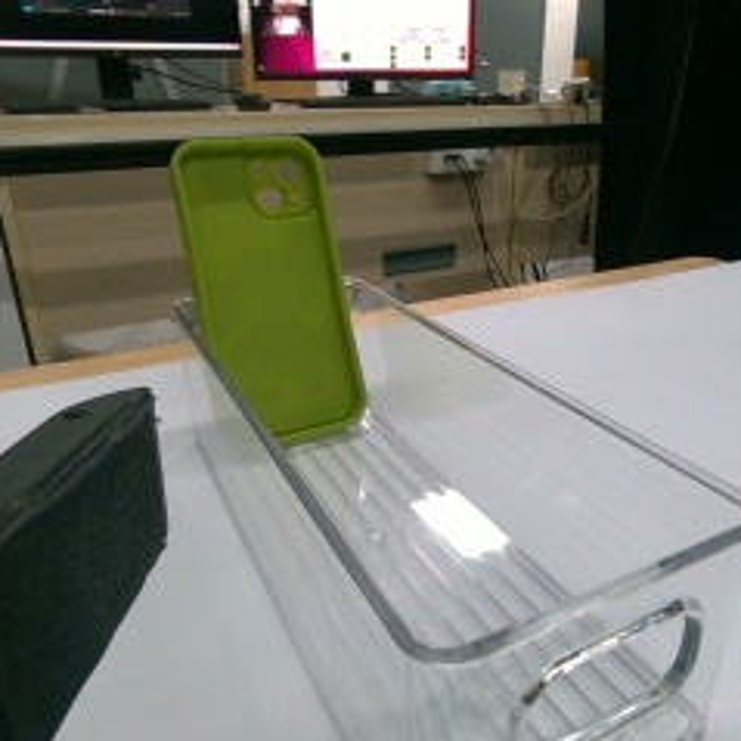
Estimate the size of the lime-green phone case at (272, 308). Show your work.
Actual size ~ 15.3 cm
Edges: (240, 140), (297, 439)
Size in pixels = sqrt((297 - 240)**2 + (439 - 140)**2) = 304 px
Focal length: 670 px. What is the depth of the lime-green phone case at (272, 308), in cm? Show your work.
Depth = focal length * actual size / size in pixels = 670 * 15.3 / 304 = 33.7 cm
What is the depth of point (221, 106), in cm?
157.9
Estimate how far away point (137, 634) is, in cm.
22.9
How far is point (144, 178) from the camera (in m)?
1.373
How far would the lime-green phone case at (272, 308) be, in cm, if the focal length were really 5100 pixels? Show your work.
Depth = focal length * actual size / size in pixels = 5100 * 15.3 / 304 = 256.7 cm
